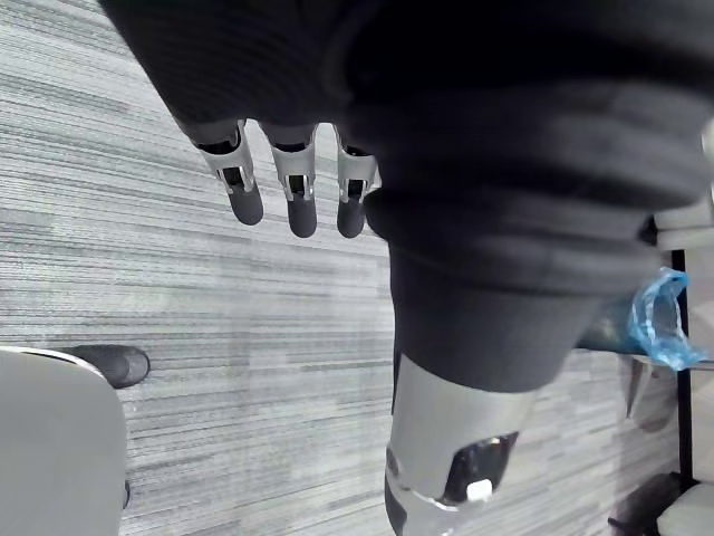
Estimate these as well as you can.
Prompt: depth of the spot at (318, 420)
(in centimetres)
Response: The spot at (318, 420) sits 66.9 centimetres from the camera.

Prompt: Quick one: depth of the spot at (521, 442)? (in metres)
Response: The distance between the lens and the spot at (521, 442) is 1.022 metres.

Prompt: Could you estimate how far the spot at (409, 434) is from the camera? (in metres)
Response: Along the camera's viewing axis, the spot at (409, 434) is 0.082 metres out.

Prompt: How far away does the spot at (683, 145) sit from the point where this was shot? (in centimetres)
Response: Seen from the camera, the spot at (683, 145) lies at a depth of 4.9 centimetres.

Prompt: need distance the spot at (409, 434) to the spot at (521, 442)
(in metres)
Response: distance from the spot at (409, 434) to the spot at (521, 442) is roughly 1.144 metres

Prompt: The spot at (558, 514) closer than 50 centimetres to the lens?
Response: No

